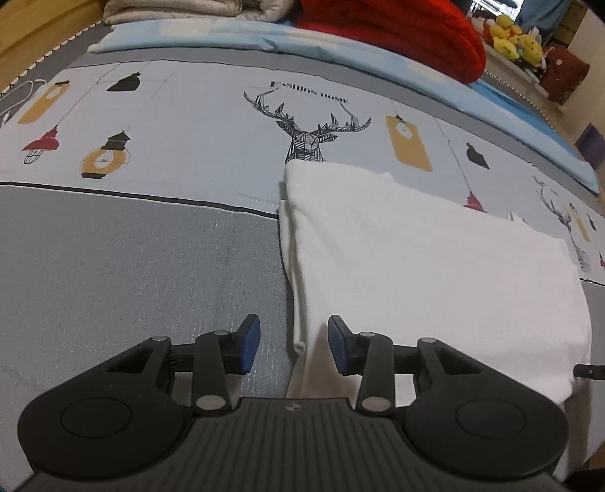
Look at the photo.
1. what depth is the printed bed sheet at pixel (151, 125) at
(Unit: meters) Use a full sentence.
Along the camera's viewing axis, the printed bed sheet at pixel (151, 125) is 0.296 m out.
2. What's the z-distance of the red blanket at pixel (408, 34) from the camera (meters)? Use a full sentence.
The picture puts the red blanket at pixel (408, 34) at a depth of 0.539 m.
3. checking depth order, the spot at (197, 383) or the light blue pillow at pixel (246, 36) nearer the camera? Use a full sentence.
The spot at (197, 383) and the light blue pillow at pixel (246, 36) differ in depth, and the closer of them is the spot at (197, 383).
4. How far back from the lens is the white garment at pixel (416, 257) (meters)? Use a full sentence.
The white garment at pixel (416, 257) is at a depth of 0.235 m.
5. What's the as-the-crow-flies distance from the light blue pillow at pixel (246, 36) to the red blanket at pixel (408, 34) (meters)? Use a full sentence.
The red blanket at pixel (408, 34) lies at a distance from the light blue pillow at pixel (246, 36) of about 0.437 m.
6. If I'm looking through this camera, how far away is the spot at (455, 189) (meters)? Use a full sentence.
The picture puts the spot at (455, 189) at a depth of 0.355 m.
